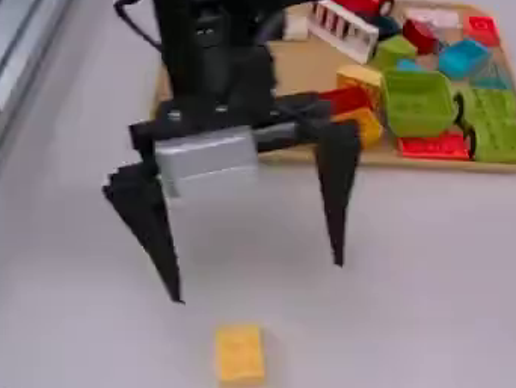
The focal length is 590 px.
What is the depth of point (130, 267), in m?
0.474
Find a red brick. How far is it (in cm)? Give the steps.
Position in the image: (435, 148)
Endpoints: (398, 143), (466, 145)
Apparent size = sqrt((466 - 398)^2 + (145 - 143)^2) = 68 px
True size ≈ 6.6 cm
Distance = focal length * true size / apparent size = 590 * 6.6 / 68 = 57.3 cm
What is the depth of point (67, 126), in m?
0.565
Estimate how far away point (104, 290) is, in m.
0.460
